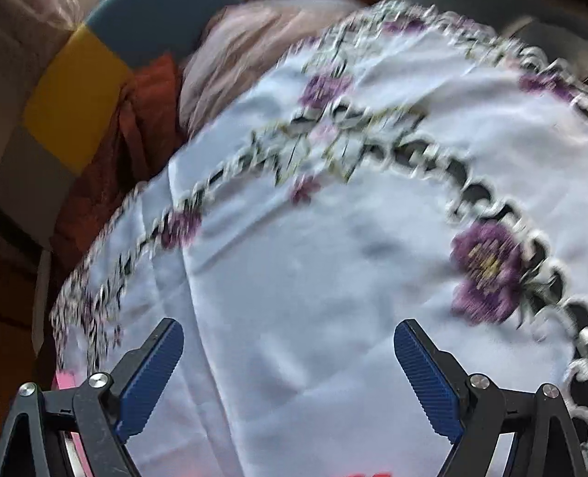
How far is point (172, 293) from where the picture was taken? About 9.7 in
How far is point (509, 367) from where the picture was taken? About 4.1 in
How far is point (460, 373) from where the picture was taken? About 2.8 in
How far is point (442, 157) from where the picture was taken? About 6.8 in
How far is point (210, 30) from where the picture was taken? About 22.5 in
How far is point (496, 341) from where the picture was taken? About 4.5 in
